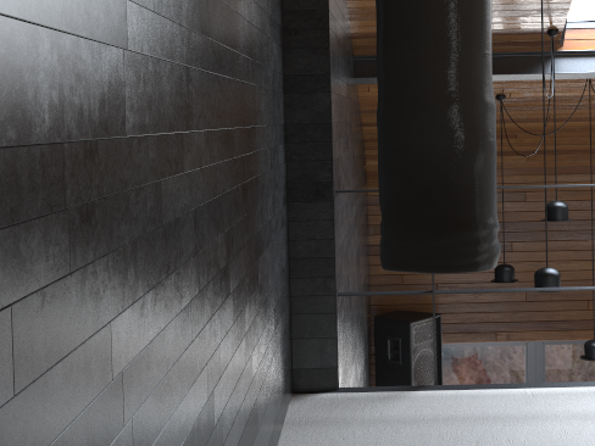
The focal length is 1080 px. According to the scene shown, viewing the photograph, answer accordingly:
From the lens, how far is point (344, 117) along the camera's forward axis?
19.4 feet

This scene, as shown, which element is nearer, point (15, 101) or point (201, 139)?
point (15, 101)

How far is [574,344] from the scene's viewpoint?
392 inches

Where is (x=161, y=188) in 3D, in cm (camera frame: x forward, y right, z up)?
(201, -25, 6)

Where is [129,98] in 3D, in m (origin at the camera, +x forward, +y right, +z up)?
(1.76, -0.27, 0.20)

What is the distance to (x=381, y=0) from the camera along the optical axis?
3844 mm

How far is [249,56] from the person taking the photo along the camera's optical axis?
11.4 ft

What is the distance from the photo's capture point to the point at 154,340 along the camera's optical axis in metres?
1.93

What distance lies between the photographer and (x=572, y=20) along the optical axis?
23.6ft

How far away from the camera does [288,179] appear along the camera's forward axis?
4.91m

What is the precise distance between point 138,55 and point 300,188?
310cm

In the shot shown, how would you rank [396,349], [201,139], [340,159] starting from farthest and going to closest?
[396,349]
[340,159]
[201,139]

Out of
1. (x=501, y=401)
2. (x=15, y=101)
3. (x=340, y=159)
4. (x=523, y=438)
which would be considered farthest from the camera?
(x=340, y=159)

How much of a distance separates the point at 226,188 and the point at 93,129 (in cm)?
135

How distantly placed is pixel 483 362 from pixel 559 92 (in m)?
3.21

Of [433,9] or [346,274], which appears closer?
[433,9]

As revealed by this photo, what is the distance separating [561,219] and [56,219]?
5.87 meters

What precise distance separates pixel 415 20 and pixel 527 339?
627 cm

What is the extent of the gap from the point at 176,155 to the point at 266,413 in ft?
6.03

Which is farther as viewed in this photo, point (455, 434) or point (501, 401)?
point (501, 401)

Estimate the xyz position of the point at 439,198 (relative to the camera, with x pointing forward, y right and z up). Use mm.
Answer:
(3773, 498, 87)

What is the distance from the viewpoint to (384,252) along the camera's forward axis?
3.92 metres

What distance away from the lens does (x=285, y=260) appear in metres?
4.77
